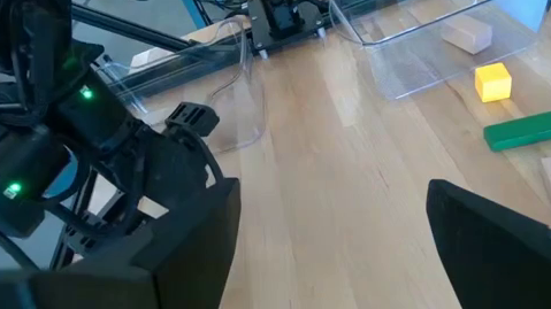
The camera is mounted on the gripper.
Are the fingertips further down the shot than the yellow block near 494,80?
yes
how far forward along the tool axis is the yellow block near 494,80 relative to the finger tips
12.3in
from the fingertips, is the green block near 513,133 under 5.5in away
no
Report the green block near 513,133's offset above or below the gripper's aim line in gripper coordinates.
down 2.9in
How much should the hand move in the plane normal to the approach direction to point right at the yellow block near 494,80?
right 8.2in, down 1.3in
